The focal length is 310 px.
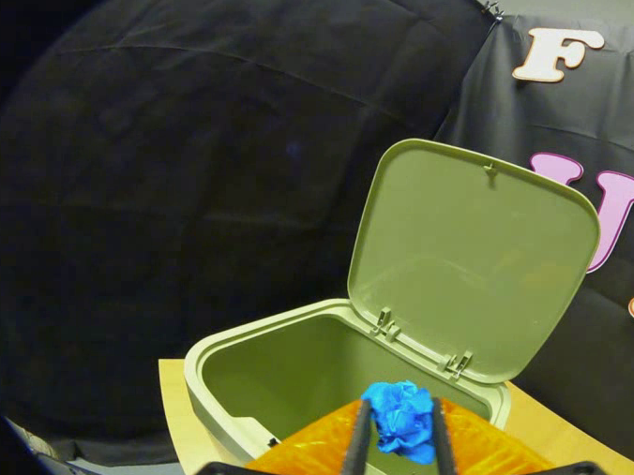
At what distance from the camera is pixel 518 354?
0.591ft

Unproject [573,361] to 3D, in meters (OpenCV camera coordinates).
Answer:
(0.556, 0.296, 0.452)

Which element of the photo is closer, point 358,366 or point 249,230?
point 358,366

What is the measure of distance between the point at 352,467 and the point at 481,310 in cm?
18.0

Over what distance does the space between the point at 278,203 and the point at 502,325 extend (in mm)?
711

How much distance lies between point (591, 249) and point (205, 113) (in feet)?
2.74

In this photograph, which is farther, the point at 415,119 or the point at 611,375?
the point at 415,119

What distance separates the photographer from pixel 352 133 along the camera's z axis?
813mm

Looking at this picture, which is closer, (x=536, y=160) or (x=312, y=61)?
(x=536, y=160)

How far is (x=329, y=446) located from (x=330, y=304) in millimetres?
213

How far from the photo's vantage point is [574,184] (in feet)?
1.77

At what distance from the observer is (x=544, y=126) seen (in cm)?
62.1

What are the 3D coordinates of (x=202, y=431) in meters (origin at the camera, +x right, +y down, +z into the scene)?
(-0.196, 0.302, 0.347)

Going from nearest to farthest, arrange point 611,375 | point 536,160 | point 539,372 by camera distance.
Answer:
point 611,375 < point 539,372 < point 536,160

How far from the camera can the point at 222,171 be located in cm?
77.7

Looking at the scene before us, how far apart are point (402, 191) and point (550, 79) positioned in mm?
805

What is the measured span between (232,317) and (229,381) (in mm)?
714

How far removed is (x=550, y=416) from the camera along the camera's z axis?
16.77 inches

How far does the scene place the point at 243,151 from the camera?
2.549 ft

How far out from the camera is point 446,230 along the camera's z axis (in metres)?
0.22

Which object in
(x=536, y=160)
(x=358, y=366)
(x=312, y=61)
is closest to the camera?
(x=358, y=366)

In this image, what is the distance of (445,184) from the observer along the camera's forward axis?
212mm

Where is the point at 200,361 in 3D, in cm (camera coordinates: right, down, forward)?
(-8.5, 8.8, 18.4)
